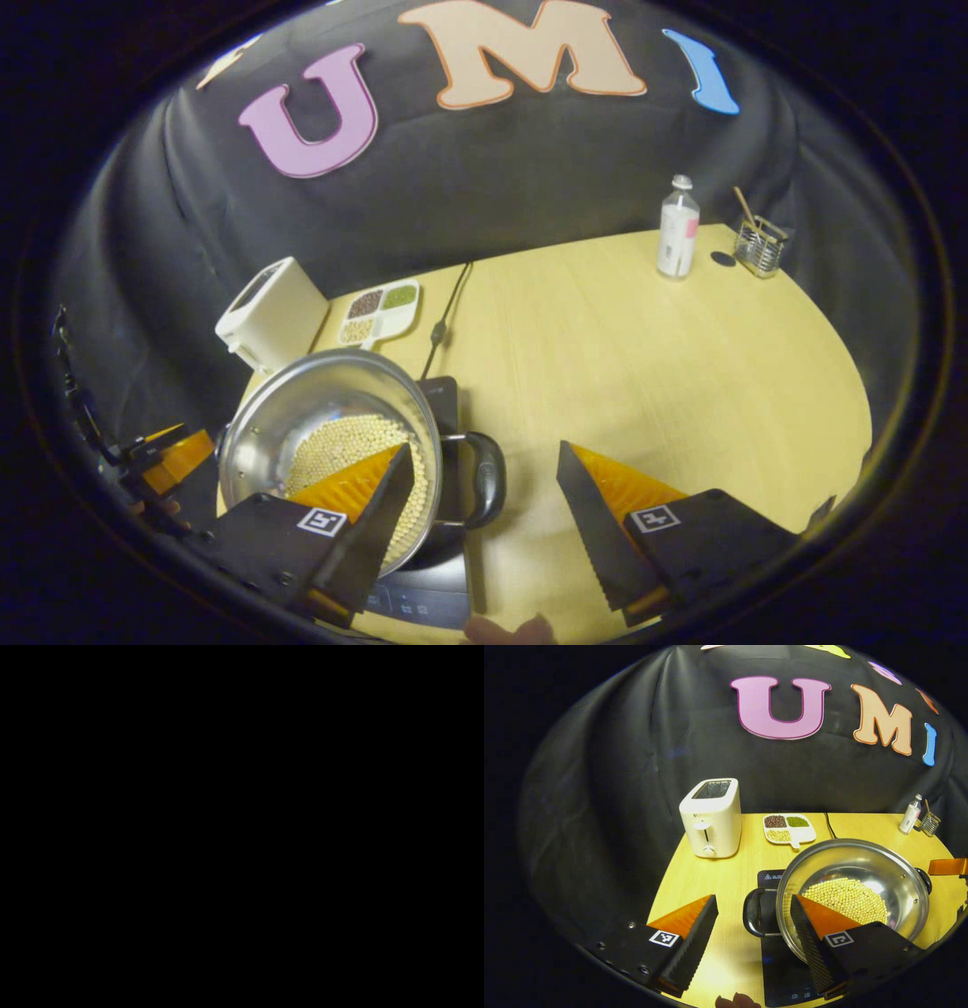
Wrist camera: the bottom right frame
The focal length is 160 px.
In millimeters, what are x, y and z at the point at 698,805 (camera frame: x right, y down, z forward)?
(-63, -53, 351)

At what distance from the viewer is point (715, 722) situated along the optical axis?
0.40 meters

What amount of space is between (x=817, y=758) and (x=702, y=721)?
0.39 metres

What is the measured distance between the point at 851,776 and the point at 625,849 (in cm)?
90.6

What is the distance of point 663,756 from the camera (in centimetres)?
47.8

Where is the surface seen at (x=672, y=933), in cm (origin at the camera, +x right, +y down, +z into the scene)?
(-3.6, 7.1, 7.2)

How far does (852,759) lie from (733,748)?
40.2 cm

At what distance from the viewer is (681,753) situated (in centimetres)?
48.2

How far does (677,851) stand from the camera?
452 mm

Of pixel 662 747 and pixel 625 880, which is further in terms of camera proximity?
pixel 625 880

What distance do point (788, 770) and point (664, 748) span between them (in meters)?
0.42

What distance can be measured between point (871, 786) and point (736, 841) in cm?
56.8

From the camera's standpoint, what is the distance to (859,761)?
363mm

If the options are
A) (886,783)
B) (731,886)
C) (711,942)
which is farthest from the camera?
(886,783)

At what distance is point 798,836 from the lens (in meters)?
0.41

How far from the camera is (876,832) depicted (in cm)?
38.2

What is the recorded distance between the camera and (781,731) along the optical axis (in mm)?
376

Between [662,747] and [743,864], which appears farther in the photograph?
[662,747]

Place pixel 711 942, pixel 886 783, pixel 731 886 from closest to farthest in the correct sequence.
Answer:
pixel 711 942 < pixel 731 886 < pixel 886 783

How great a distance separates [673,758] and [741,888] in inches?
19.46

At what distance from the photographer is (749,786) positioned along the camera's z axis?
0.53 metres

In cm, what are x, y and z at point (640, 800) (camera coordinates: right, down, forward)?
(-32.3, -10.8, 53.2)
